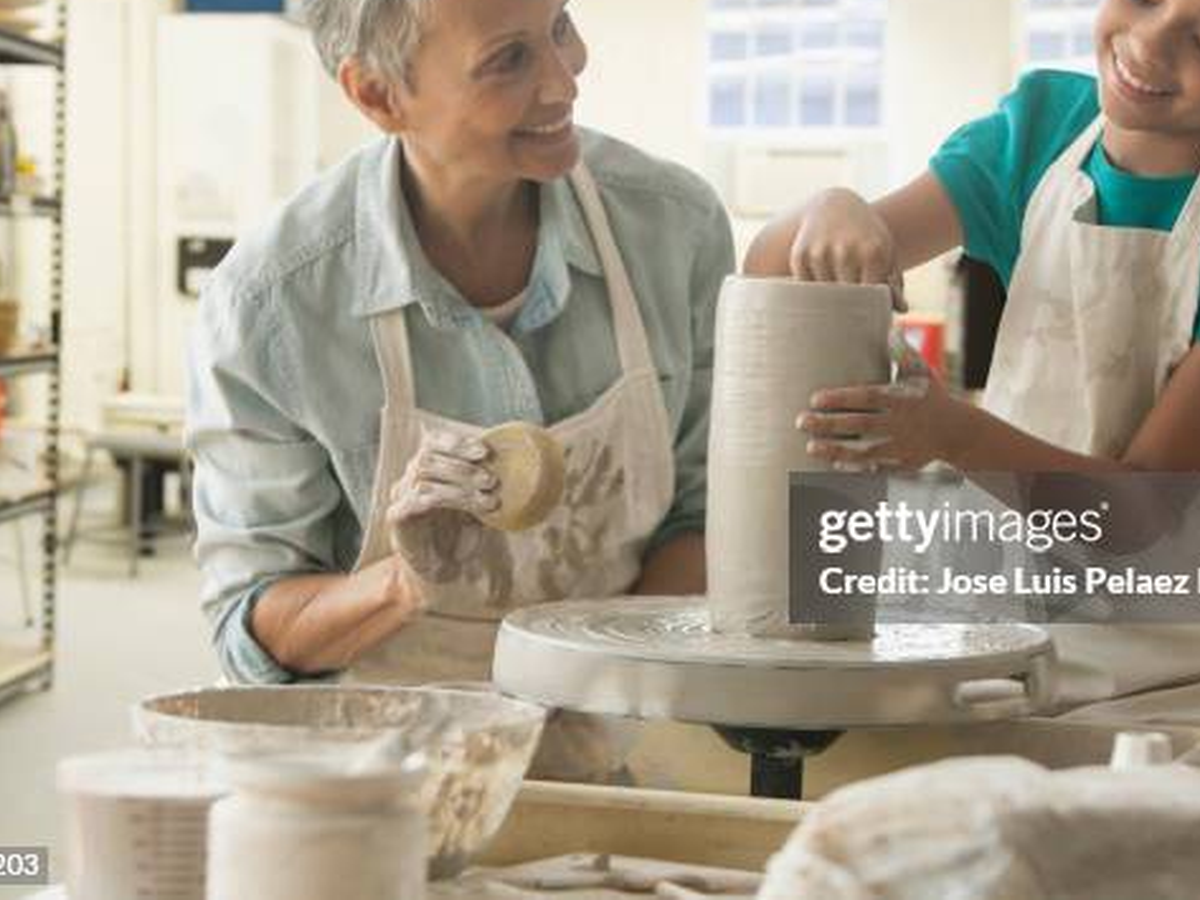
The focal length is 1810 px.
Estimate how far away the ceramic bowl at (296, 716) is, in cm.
109.1
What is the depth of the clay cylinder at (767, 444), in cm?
139.3
